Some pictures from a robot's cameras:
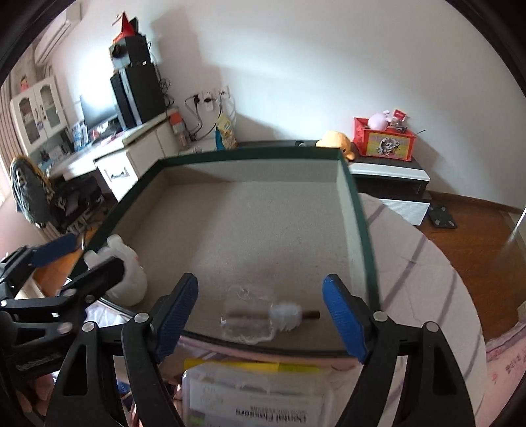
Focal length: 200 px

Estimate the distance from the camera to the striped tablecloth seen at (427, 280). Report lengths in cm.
14.3
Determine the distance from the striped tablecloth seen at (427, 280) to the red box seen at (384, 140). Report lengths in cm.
98.0
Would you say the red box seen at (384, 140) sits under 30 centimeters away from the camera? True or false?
false
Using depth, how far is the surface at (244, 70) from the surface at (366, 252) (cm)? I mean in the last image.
118.3
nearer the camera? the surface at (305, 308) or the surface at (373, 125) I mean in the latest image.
surface at (305, 308)
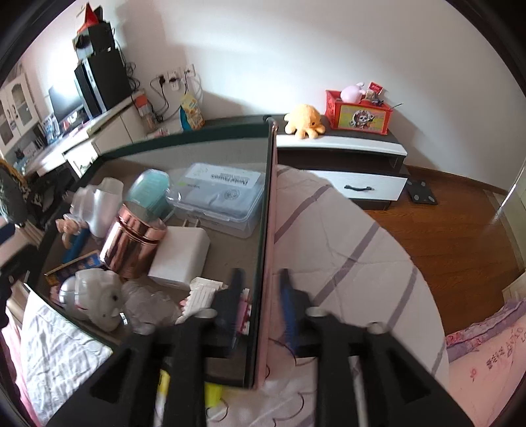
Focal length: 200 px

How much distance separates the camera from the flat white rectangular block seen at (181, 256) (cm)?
14.8
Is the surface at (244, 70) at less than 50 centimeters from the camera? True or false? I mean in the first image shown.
false
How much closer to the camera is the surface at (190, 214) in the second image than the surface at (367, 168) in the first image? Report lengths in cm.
66.8
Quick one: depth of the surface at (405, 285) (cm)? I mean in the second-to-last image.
14.7
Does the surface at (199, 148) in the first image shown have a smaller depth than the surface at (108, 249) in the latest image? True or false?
false
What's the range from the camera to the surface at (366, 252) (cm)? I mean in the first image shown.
13.0
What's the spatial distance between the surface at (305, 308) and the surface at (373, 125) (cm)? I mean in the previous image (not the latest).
107.2
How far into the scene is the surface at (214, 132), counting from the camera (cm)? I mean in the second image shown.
21.7
